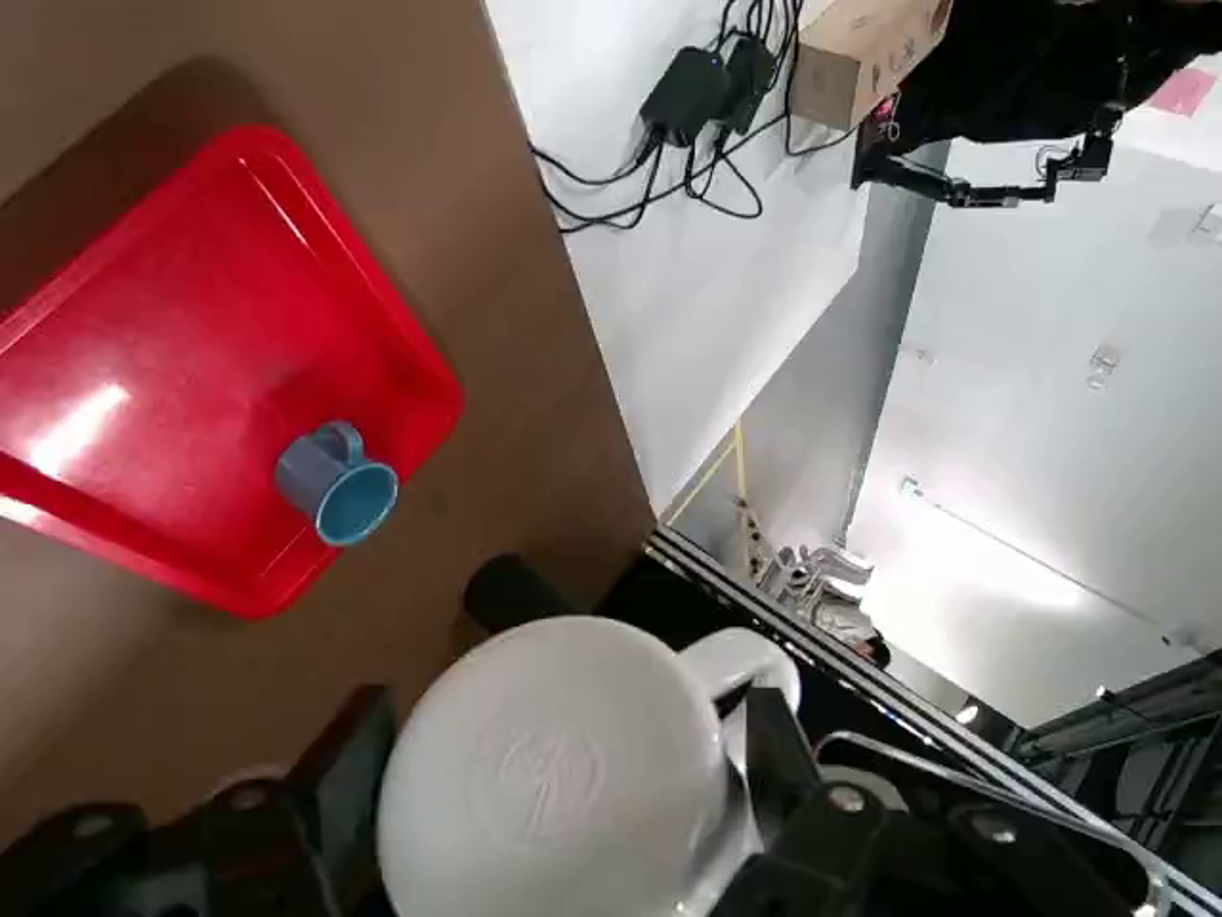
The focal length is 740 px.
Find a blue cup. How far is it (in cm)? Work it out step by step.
Pixel: (346, 491)
Edges: (295, 439), (378, 526)
Span in the image = √((378 - 295)² + (526 - 439)²) = 120 px
Real span ≈ 9.4 cm
Distance = focal length × real span / span in the image = 740 × 9.4 / 120 = 58.0 cm
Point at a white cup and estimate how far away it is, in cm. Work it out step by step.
Pixel: (562, 782)
Edges: (388, 767), (739, 767)
Span in the image = 739 - 388 = 351 px
Real span ≈ 6.4 cm
Distance = focal length × real span / span in the image = 740 × 6.4 / 351 = 13.5 cm
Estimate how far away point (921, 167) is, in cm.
124.8
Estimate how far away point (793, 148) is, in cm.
103.3
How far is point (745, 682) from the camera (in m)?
0.149
